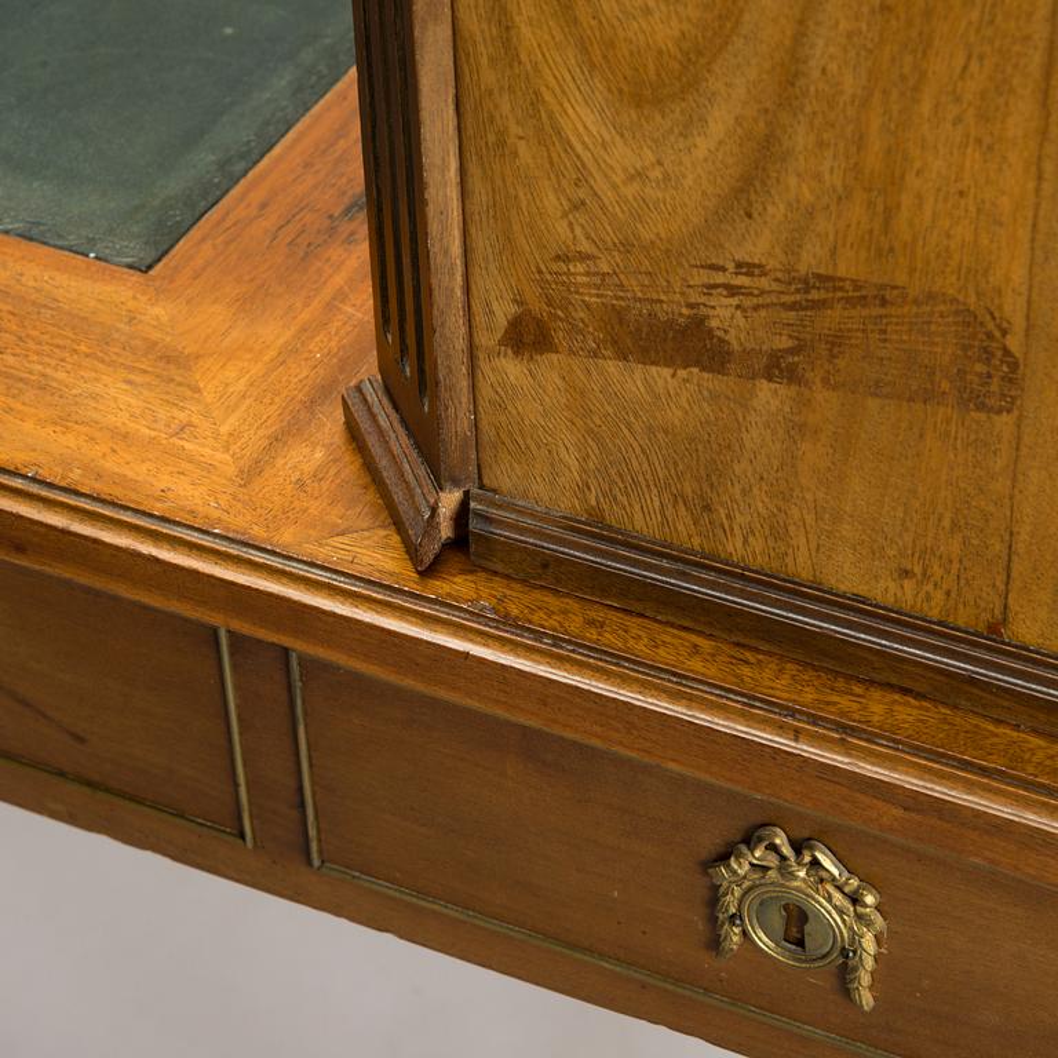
how long the ornate brass hardware in real life
Roughly is fine. Say it as you would aloud. -> fifty-seven millimetres
What's the as-the-crow-flies distance from the ornate brass hardware near (799, 908) to the brass inlay line near (236, 736)? Roughly is fine. Say it as you would aloud. -> one hundred ninety-four millimetres
